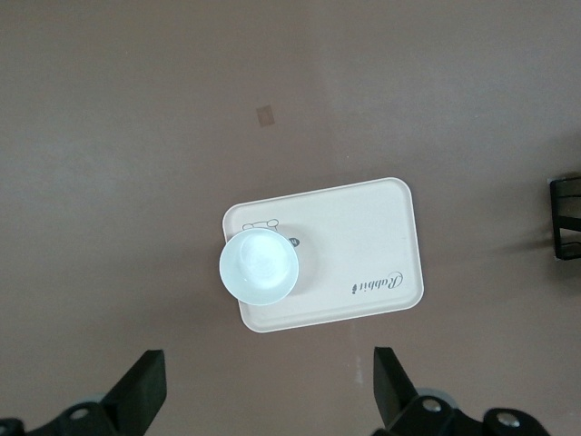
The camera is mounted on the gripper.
the white bowl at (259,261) camera range (millimetres): 567
lateral and vertical TCP move to the tray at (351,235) (millimetres): 105 to the right, 4 up
depth reading for the tray (millimetres): 573
required lateral move for the white bowl: left
